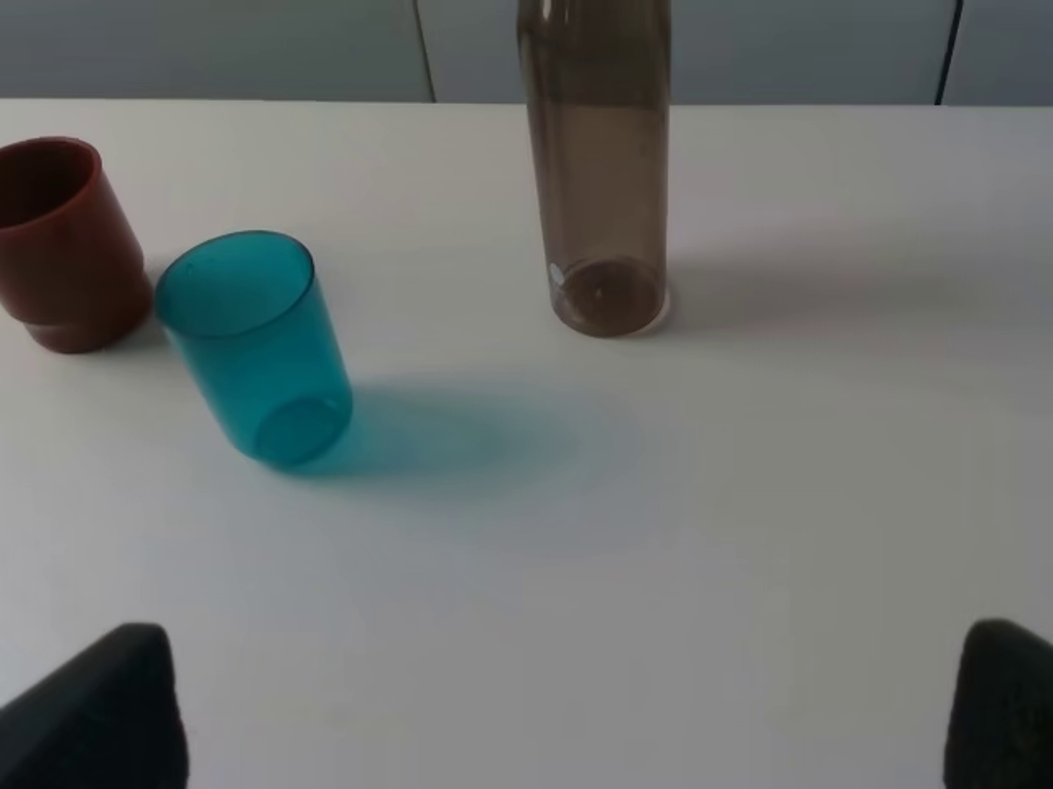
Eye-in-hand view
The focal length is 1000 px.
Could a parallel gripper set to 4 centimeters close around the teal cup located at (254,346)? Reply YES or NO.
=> NO
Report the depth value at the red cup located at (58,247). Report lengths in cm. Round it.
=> About 49 centimeters.
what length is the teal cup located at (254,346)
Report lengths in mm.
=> Around 110 millimeters long.
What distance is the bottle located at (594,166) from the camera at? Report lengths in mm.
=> Estimated at 433 millimeters.
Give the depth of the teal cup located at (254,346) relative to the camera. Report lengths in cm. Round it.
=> 41 centimeters.
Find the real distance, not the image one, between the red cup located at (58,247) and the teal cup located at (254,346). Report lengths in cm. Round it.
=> Roughly 15 centimeters in a straight line.
